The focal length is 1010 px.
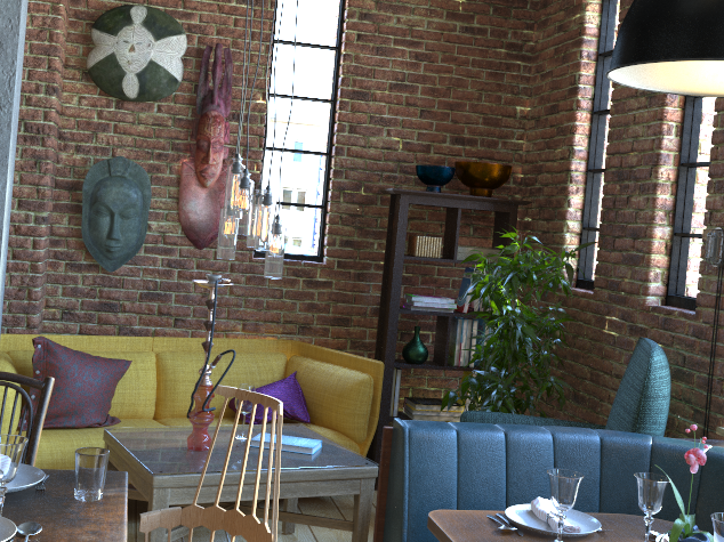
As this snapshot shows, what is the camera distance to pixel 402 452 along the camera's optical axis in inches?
130

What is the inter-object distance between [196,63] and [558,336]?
8.14 ft

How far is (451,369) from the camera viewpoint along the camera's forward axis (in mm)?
5666

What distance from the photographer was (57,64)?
16.6 feet

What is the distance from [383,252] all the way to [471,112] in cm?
98

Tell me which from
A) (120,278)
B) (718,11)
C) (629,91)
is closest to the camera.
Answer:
(718,11)

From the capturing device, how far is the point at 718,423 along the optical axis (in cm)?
389

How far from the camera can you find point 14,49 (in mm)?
3919

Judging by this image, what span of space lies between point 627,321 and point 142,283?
8.59ft

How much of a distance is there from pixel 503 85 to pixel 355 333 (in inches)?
67.5

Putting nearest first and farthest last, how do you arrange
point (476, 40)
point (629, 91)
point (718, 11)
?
point (718, 11), point (629, 91), point (476, 40)

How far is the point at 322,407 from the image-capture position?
5284 millimetres

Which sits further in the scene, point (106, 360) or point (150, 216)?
point (150, 216)

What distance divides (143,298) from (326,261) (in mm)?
1052

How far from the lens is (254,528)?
2.68 meters

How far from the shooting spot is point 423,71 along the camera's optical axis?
5854mm

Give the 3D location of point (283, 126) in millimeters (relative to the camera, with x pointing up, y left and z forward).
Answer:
(844, 457, 5819)

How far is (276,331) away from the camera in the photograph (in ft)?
18.9

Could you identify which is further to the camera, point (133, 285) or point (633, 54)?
point (133, 285)

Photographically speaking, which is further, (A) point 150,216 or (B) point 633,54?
(A) point 150,216

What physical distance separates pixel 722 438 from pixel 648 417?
0.34 m

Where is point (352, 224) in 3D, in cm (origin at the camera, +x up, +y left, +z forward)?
(27, 6, 582)

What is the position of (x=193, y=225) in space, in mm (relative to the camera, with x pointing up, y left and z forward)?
(254, 935, 5568)
